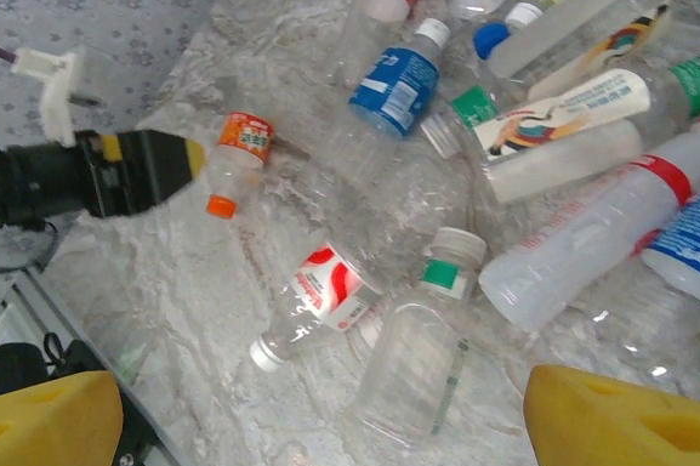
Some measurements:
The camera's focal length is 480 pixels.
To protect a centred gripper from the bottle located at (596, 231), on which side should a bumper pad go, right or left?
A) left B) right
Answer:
B)
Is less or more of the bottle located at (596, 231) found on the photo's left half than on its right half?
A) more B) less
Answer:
B)
